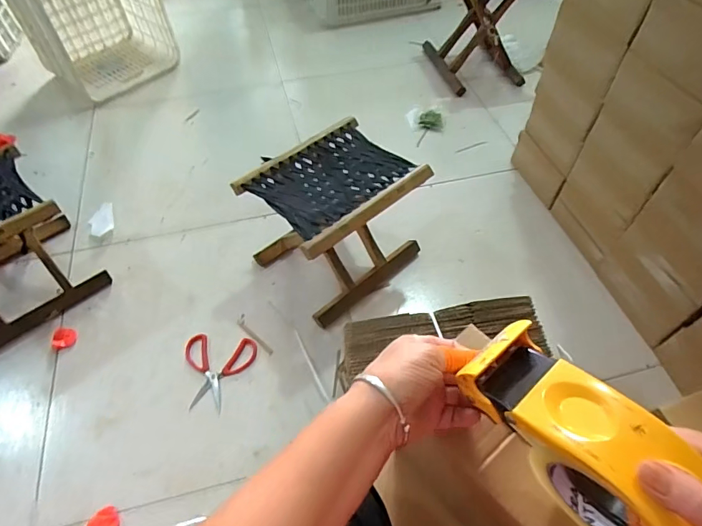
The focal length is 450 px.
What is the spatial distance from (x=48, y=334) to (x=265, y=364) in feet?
1.541

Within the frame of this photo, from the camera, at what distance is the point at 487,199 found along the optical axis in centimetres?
124.6

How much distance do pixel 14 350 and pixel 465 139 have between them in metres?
1.289

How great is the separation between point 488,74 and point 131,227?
4.309 ft

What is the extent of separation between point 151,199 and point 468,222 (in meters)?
0.867

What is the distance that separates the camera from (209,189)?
1.272 metres

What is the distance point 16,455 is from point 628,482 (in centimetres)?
97.7

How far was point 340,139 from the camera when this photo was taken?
0.947 m

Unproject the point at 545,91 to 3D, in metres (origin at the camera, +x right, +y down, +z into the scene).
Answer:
(0.493, -0.435, 1.131)

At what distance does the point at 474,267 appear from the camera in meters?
1.103

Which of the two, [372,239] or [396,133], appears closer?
[372,239]

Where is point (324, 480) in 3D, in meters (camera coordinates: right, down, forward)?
(-0.017, 0.140, 0.286)

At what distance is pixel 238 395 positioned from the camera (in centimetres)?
87.9

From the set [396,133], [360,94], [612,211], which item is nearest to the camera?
[612,211]

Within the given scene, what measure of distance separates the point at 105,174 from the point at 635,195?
4.407ft

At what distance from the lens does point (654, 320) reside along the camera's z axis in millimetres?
915

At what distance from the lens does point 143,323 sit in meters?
0.962

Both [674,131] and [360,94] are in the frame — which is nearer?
[674,131]

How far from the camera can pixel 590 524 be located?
1.081 ft

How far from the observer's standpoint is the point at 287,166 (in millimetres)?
900

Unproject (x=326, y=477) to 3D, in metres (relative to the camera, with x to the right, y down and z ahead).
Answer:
(-0.016, 0.138, 0.287)

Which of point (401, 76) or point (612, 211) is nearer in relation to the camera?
point (612, 211)

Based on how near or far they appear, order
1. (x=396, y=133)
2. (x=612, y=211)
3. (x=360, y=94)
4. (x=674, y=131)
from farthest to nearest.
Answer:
(x=360, y=94), (x=396, y=133), (x=612, y=211), (x=674, y=131)
